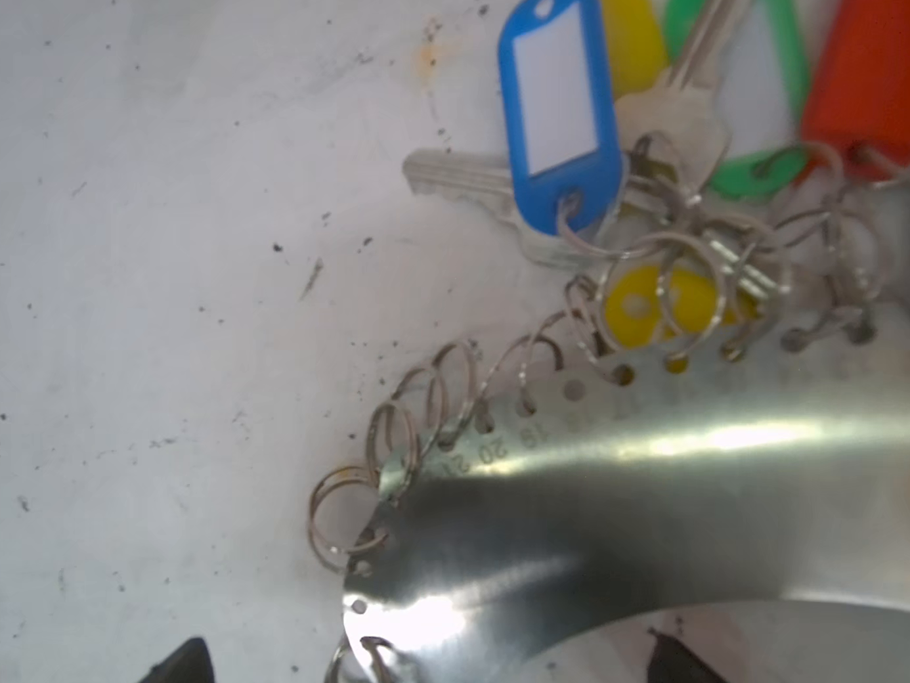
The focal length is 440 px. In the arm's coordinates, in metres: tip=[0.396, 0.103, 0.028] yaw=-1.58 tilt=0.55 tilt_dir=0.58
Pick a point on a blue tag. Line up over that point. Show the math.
Blue tag: pixel (553, 54)
Spot straight below the gripper: (439, 635)
Offset right in the picture ≈ 0.026 m
Offset up in the picture ≈ 0.121 m
Picture right, in the arm's axes = (cos(yaw), sin(yaw)) = (cos(-1.58), sin(-1.58)) = (-0.009, -1.000)
Picture up, in the arm's axes = (-sin(yaw), cos(yaw)) = (1.000, -0.009)
Move = offset right × picture right + offset up × picture up = 0.026 × (-0.009, -1.000) + 0.121 × (1.000, -0.009) = (0.121, -0.027) m
New position = tip + move = (0.396, 0.103) + (0.121, -0.027) = (0.517, 0.076) m
Length of the move = √(0.121² + (-0.027)²) = 0.124 m
Lined up already (within 0.02 m)? 0.124 ≥ 0.02, so no
